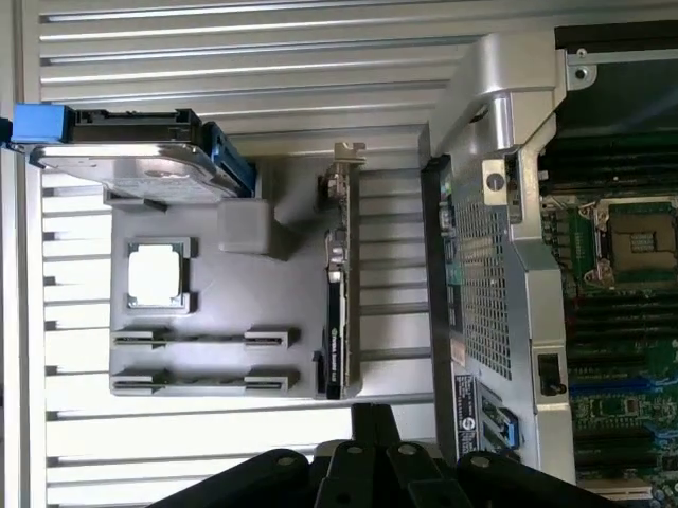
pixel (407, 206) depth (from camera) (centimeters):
37
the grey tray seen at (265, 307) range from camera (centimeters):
36
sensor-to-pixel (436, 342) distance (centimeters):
35
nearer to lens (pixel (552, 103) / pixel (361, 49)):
pixel (552, 103)
